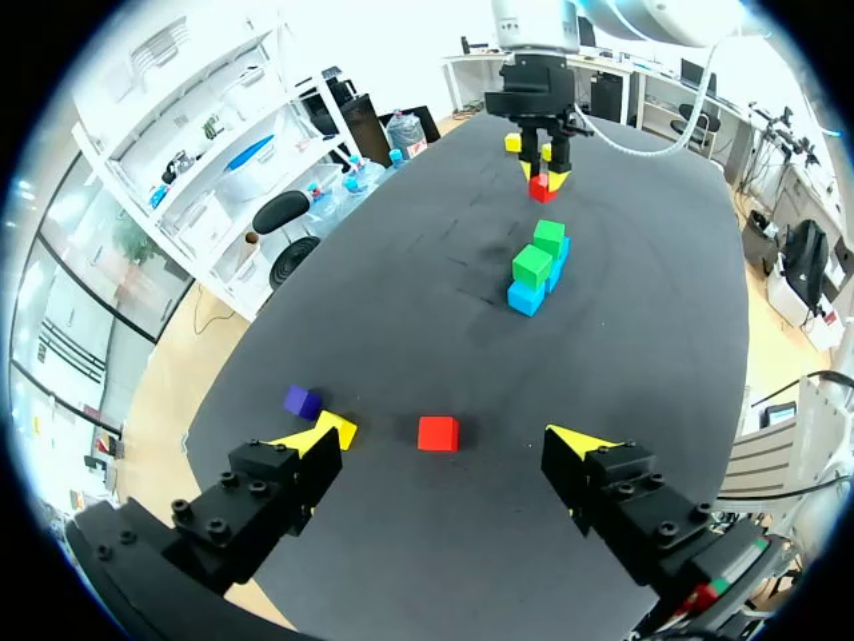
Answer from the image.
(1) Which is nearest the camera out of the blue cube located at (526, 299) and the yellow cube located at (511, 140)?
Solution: the blue cube
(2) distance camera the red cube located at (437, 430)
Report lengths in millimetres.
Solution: 232 millimetres
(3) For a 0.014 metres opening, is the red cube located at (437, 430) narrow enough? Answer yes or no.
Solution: no
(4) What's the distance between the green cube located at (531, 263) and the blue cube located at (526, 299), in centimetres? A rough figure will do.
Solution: 4 centimetres
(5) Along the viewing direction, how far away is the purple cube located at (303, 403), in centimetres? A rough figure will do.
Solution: 28 centimetres
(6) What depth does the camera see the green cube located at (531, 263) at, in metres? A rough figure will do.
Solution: 0.26 metres
